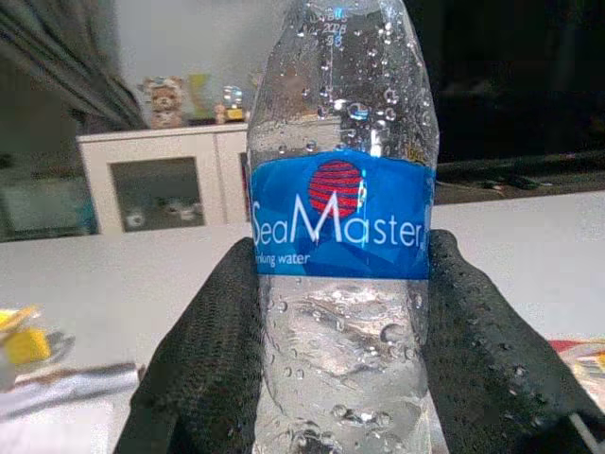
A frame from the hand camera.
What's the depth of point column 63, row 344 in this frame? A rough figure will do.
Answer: About 38 centimetres
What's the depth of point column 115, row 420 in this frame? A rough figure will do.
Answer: About 27 centimetres
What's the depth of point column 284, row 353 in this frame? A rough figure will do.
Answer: About 8 centimetres
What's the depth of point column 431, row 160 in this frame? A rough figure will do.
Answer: About 9 centimetres
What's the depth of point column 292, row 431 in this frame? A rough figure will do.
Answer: About 8 centimetres
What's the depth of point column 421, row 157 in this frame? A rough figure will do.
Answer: About 8 centimetres
